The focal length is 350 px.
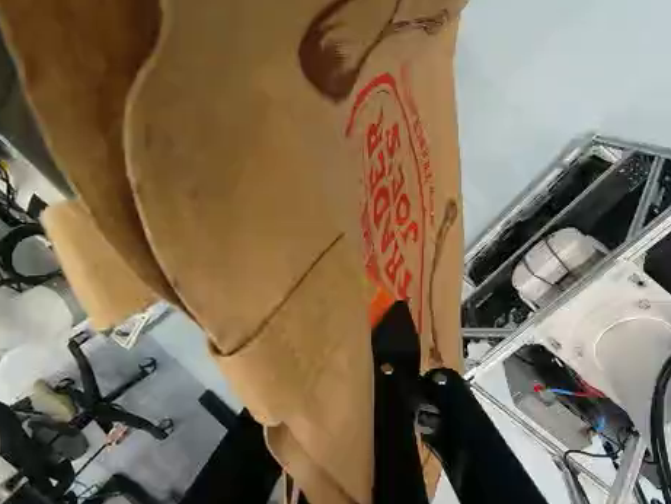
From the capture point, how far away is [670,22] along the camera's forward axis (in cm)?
76.3

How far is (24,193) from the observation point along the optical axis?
0.851 m

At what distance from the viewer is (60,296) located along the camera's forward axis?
2.668 feet

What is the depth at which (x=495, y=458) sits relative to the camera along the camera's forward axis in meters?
0.098

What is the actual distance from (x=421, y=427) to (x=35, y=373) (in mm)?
2631

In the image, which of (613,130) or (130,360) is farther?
(130,360)

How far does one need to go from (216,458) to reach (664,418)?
50.9cm

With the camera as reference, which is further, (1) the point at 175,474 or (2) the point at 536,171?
(1) the point at 175,474

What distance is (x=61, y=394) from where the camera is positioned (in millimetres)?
1941

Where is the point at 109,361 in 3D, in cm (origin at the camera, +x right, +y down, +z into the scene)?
(-112.8, 54.9, 186.7)

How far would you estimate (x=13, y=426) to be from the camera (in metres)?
1.359

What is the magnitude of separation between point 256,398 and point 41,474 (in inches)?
71.42

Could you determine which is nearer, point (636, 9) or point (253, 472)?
point (253, 472)

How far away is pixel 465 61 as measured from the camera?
0.931 m

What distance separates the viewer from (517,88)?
0.921m

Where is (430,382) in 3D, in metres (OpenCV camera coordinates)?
(0.035, 0.047, 0.127)

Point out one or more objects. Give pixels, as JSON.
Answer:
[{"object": "bag", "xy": [262, 130]}]

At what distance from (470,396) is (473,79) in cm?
105.2
